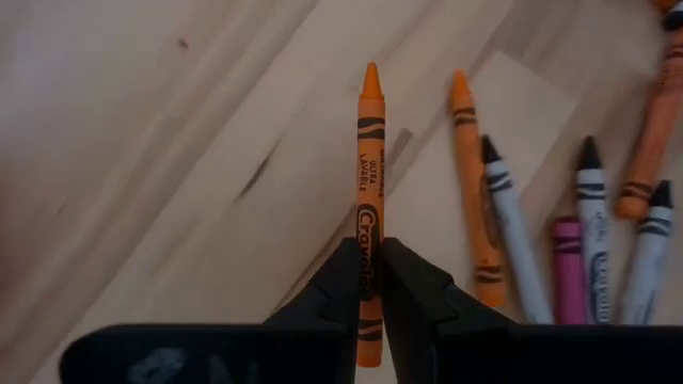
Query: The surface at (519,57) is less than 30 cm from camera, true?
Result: yes
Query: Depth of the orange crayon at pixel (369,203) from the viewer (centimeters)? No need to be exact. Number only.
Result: 10
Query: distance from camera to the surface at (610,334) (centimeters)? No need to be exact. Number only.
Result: 3
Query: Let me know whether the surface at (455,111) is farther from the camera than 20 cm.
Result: no
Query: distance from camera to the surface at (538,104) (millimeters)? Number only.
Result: 143
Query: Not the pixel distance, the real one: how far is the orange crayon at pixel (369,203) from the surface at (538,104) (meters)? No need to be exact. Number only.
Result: 0.09
